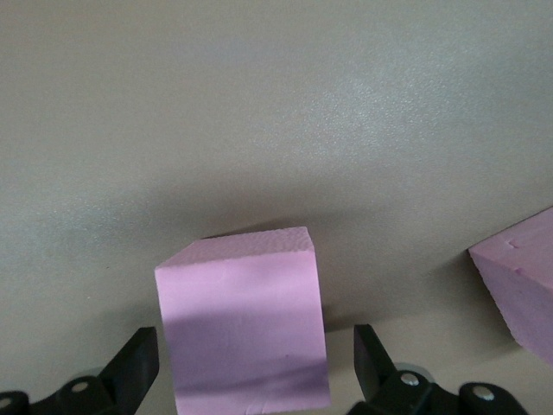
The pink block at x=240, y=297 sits 2.0 inches from the gripper's fingertips.
